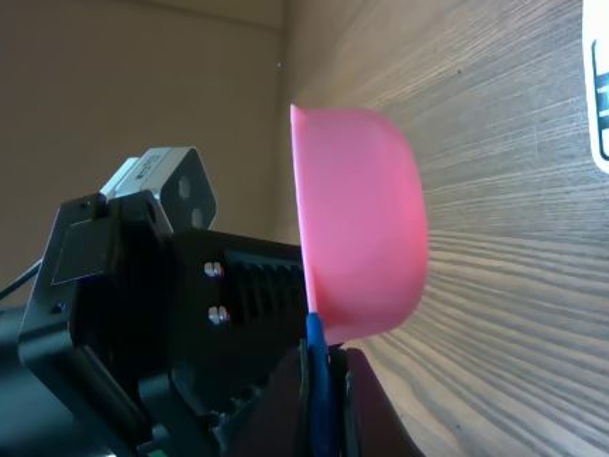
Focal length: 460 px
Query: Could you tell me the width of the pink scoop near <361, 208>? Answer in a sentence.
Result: The pink scoop near <361, 208> is roughly 0.031 m across.
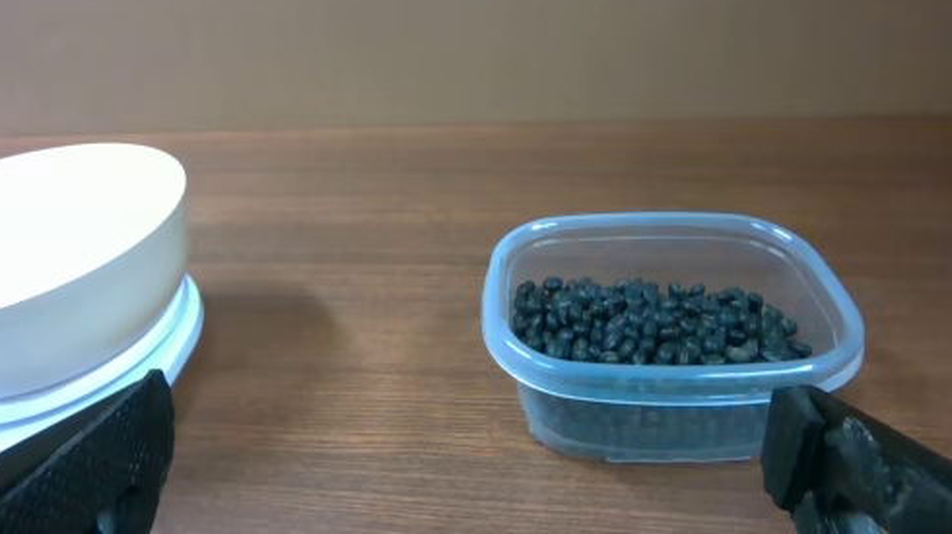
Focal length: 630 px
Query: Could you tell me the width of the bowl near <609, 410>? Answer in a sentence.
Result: The bowl near <609, 410> is roughly 0.155 m across.
